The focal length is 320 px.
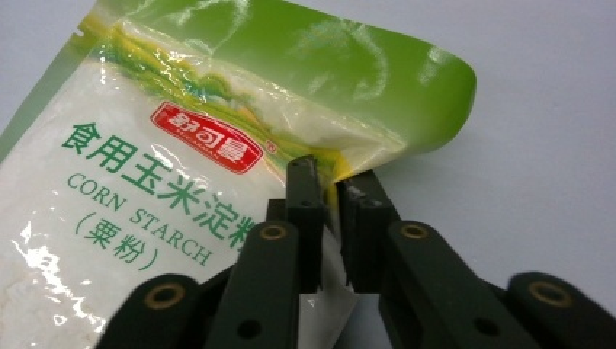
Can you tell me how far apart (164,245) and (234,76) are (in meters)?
0.064

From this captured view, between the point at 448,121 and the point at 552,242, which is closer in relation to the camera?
the point at 448,121

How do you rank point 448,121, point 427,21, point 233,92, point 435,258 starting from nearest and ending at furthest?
point 435,258 → point 448,121 → point 233,92 → point 427,21

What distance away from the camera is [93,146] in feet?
0.345

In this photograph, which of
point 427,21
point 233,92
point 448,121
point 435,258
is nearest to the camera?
point 435,258

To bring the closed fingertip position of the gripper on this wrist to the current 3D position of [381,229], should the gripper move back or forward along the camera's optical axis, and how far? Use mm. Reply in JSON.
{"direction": "back", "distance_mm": 34}

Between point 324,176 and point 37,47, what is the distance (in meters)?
0.170

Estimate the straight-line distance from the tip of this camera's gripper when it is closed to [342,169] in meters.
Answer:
0.018

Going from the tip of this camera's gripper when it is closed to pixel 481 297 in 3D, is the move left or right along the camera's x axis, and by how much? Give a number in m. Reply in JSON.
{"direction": "right", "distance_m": 0.021}

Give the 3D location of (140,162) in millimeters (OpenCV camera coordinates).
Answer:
(-52, -4, 98)

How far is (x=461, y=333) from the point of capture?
1.84 inches

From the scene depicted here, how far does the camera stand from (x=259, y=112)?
113 millimetres

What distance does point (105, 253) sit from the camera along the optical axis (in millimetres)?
96

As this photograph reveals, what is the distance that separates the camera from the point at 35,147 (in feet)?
0.338

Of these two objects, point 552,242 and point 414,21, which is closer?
point 552,242

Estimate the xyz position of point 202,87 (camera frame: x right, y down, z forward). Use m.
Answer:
(-0.040, -0.033, 0.120)

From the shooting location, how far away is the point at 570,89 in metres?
0.135

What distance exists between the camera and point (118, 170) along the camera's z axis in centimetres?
10.6

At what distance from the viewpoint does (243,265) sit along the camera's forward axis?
0.204ft

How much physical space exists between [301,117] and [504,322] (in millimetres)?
77

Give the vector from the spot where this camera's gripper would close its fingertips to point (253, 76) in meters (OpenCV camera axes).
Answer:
(-0.029, -0.044, 0.007)

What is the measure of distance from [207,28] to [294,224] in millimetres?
99

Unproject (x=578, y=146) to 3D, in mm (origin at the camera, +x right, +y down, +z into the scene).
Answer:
(111, -11, 128)

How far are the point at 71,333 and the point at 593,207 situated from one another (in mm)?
190

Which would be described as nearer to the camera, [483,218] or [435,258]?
[435,258]

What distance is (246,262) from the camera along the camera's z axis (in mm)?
63
